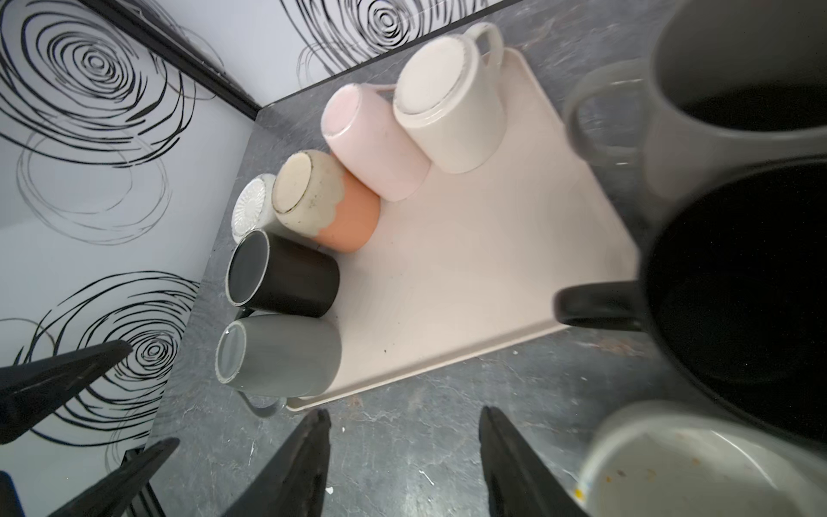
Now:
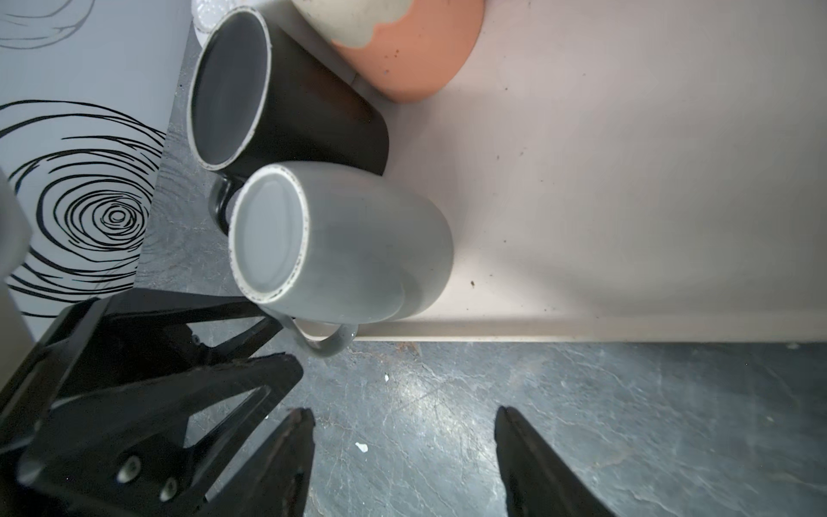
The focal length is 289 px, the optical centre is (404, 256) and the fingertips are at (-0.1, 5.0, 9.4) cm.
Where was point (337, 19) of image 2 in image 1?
[301, 229]
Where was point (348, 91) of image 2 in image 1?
[314, 254]
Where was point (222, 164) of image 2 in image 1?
[242, 302]
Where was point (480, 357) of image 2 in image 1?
[393, 397]
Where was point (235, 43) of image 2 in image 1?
[252, 247]
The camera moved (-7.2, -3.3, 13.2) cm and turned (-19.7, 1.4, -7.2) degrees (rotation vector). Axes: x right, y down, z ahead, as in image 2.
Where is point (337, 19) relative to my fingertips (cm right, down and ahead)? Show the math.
Same point in image 1: (301, 229)
Lens distortion: small, but non-square pixels can throw off triangulation
Estimated depth ≈ 13.9 cm
Right of the camera ≈ -3.2 cm
Down from the camera ≈ -10.7 cm
From the fingertips = (right, down, depth) − fingertips = (-3.2, -10.7, 13.9) − (-0.1, 5.0, 9.4) = (-3.1, -15.7, 4.5) cm
Between the fingers? no
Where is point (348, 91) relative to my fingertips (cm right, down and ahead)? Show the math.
Same point in image 1: (314, 254)
Lens distortion: small, but non-square pixels can throw off triangulation
Estimated depth ≈ 17.8 cm
Right of the camera ≈ -3.4 cm
Down from the camera ≈ -9.5 cm
From the fingertips = (right, down, depth) − fingertips = (-3.4, -9.5, 17.8) − (-0.1, 5.0, 9.4) = (-3.3, -14.5, 8.4) cm
Between the fingers? no
